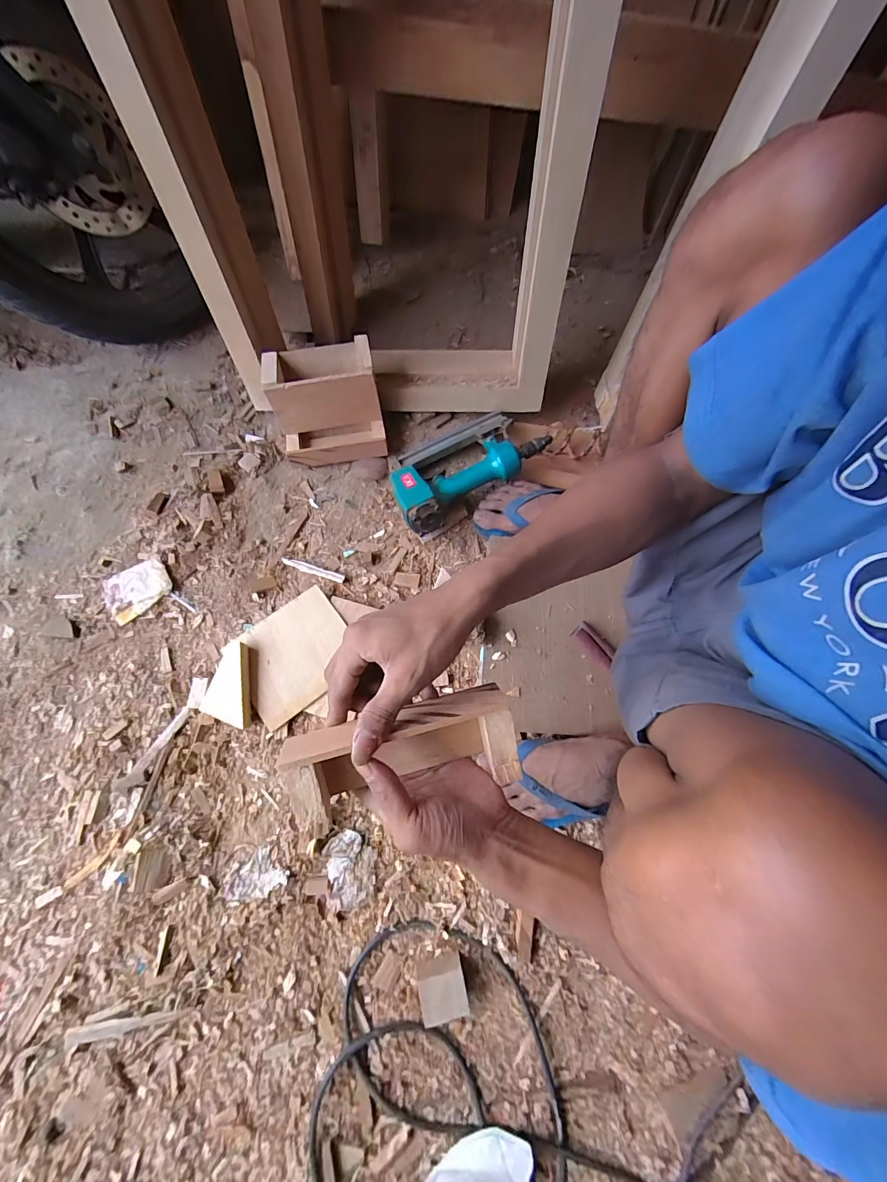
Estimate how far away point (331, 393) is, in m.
0.609
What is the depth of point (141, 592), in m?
0.622
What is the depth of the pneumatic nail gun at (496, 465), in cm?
66.2
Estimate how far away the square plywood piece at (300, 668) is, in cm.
58.0
